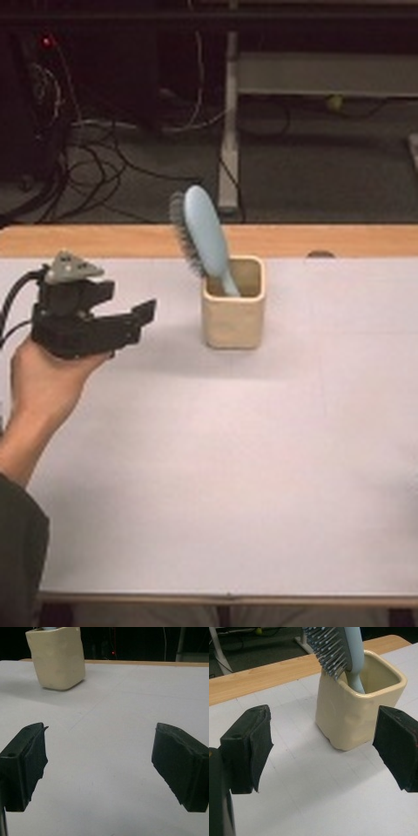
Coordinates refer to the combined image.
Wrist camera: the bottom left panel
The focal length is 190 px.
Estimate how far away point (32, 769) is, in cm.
8.4
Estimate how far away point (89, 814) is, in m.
0.150
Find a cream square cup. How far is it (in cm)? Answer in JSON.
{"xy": [58, 656], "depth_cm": 32.4}
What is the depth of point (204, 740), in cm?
20.0
